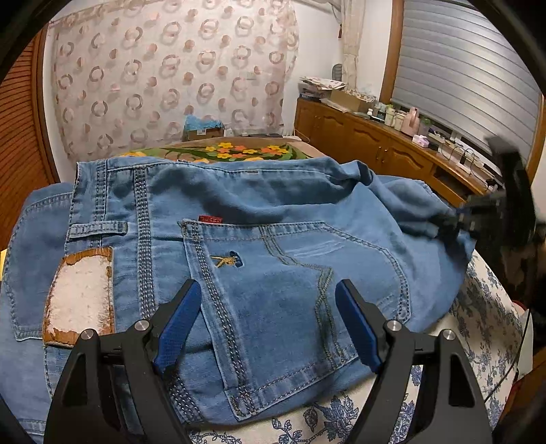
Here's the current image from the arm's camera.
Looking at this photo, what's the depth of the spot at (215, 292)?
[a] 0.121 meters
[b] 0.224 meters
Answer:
a
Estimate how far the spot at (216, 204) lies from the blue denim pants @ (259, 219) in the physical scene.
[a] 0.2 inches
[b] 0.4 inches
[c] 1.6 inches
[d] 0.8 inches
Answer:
c
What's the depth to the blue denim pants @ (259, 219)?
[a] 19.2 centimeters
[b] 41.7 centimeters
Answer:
a
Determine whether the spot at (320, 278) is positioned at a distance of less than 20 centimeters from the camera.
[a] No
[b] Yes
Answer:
b
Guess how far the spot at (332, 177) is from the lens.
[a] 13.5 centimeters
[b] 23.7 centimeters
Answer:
b
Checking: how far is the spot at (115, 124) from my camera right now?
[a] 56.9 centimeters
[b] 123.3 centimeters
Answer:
b
